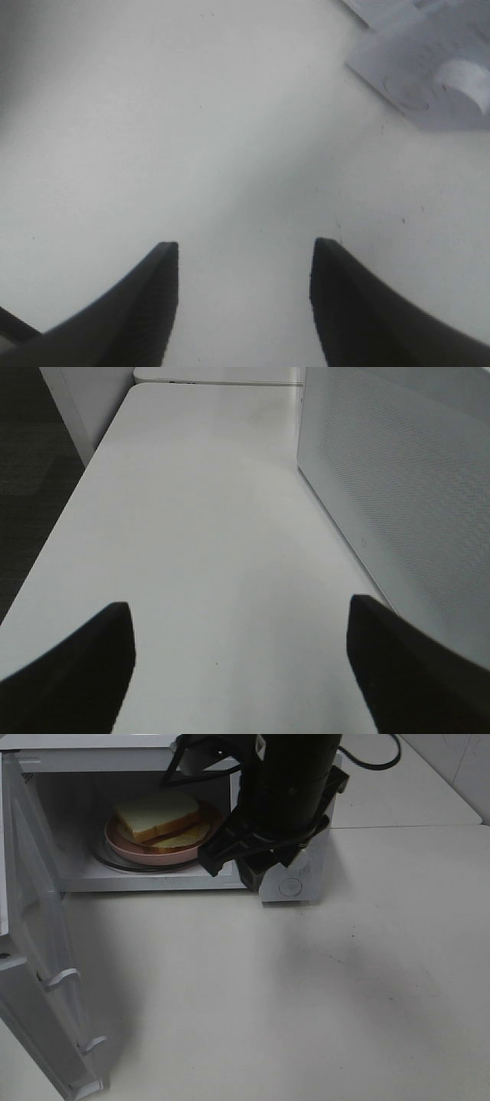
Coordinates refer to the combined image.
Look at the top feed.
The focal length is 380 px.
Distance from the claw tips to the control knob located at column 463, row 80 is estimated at 161 mm.
